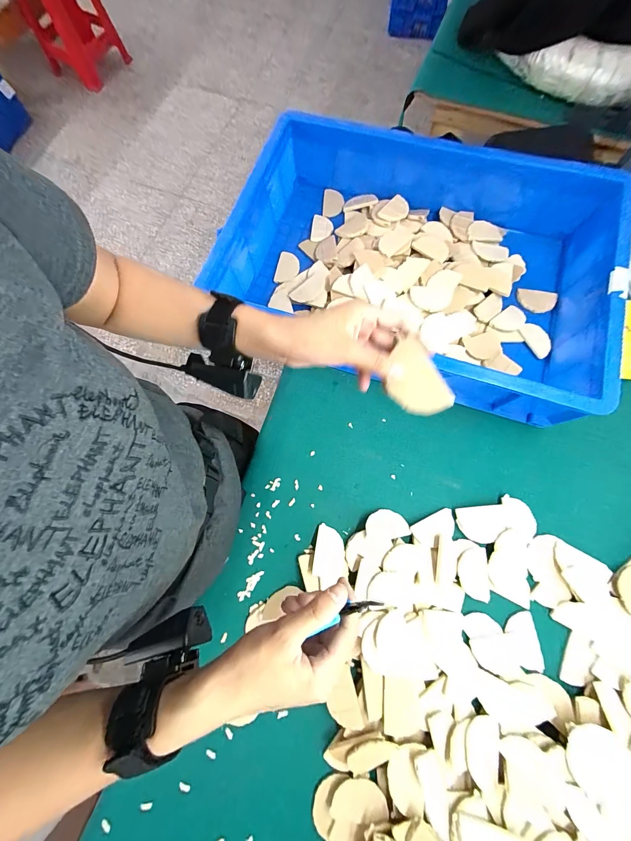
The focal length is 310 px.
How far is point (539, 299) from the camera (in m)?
0.56
